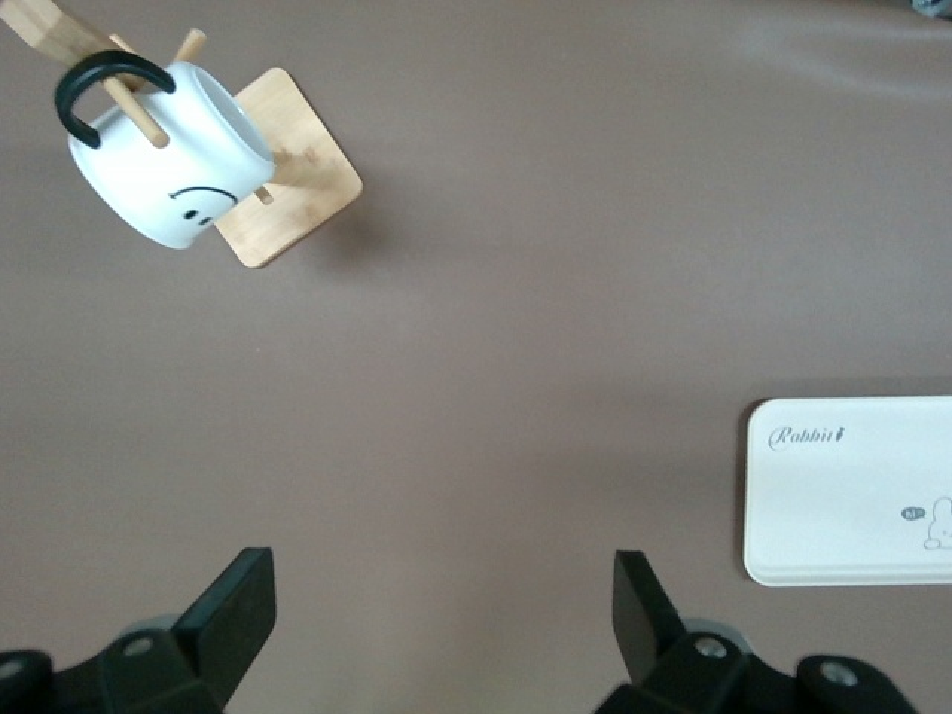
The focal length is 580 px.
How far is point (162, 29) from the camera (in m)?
0.62
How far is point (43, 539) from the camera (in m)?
0.67
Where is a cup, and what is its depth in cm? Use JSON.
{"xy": [170, 189], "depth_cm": 35.3}
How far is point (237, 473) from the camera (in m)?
0.66
